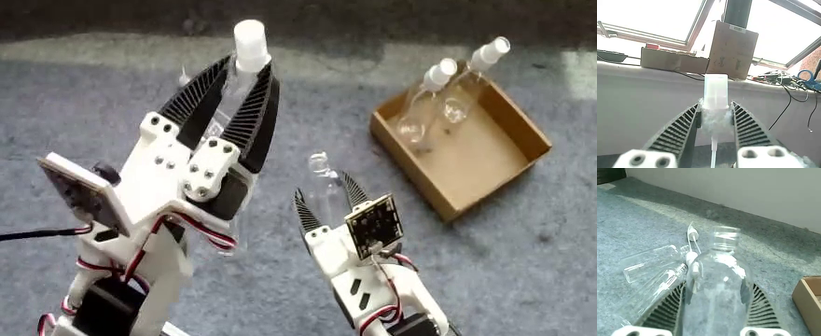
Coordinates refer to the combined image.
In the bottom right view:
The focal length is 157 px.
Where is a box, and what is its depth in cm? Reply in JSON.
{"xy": [810, 297], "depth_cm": 20.2}
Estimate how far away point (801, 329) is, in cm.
20.7
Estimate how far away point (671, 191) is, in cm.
56.4
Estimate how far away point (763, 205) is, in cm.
43.3
